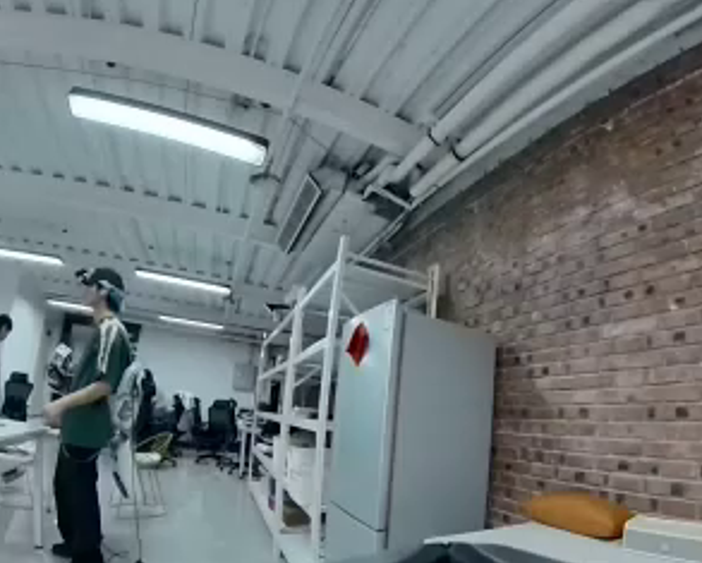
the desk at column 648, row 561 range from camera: 49.6 centimeters
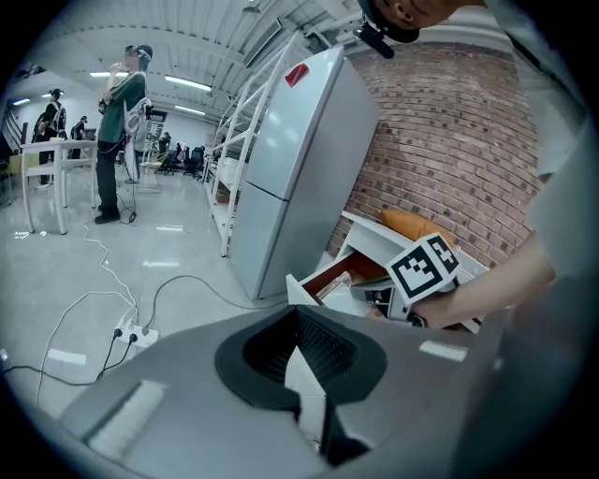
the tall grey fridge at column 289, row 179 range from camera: 56.7 centimeters
